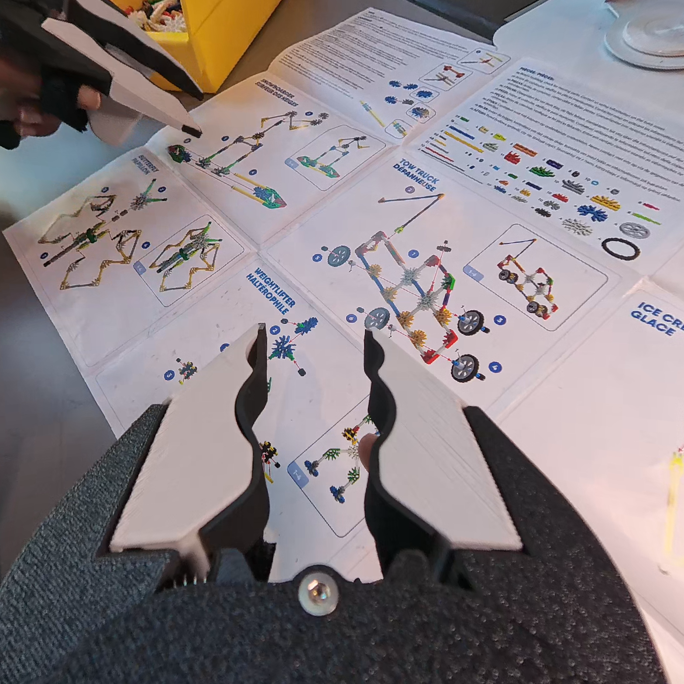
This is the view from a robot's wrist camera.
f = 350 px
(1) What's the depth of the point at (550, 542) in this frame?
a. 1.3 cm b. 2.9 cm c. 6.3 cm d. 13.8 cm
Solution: c
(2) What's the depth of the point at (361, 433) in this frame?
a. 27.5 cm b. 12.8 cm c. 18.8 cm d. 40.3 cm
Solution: c
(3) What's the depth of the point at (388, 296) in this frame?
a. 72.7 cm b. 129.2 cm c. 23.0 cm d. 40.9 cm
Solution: c
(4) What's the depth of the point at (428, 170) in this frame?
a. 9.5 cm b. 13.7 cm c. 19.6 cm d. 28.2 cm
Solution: d
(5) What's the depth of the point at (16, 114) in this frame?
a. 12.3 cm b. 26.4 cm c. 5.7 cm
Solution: b
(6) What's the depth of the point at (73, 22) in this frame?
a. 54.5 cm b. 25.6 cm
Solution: b
